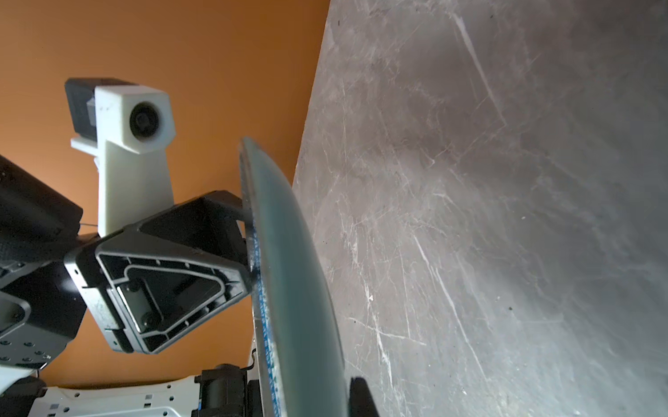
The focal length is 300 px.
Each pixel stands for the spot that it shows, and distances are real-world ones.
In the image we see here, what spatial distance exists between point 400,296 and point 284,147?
1.656ft

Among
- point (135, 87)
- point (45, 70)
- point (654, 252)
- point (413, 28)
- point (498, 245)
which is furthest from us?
point (45, 70)

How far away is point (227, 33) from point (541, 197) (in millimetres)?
639

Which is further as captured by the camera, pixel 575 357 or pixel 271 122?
pixel 271 122

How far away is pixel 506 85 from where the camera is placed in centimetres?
22.0

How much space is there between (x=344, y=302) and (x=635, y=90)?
318mm

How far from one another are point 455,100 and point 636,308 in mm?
186

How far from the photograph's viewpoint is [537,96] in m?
0.198

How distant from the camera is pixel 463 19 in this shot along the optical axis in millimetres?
271

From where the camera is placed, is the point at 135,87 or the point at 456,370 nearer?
the point at 135,87

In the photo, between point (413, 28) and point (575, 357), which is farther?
point (413, 28)

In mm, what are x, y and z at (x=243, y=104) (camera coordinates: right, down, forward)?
(-196, -209, 657)

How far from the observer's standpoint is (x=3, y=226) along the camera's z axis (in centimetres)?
18.6

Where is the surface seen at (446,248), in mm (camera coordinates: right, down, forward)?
(93, 31, 246)

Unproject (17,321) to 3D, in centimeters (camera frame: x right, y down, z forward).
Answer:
(-23.5, 7.9, 22.0)

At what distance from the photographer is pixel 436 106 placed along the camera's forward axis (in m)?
0.286

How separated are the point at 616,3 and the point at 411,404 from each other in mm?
291

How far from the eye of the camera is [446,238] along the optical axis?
0.811 feet

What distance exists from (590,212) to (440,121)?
14.5 centimetres

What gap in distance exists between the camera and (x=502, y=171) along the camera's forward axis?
8.32 inches

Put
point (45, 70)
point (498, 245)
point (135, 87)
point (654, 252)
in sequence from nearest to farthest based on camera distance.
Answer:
point (654, 252) → point (135, 87) → point (498, 245) → point (45, 70)

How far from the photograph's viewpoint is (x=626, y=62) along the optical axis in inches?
6.21

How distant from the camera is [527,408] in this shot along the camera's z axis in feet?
0.561
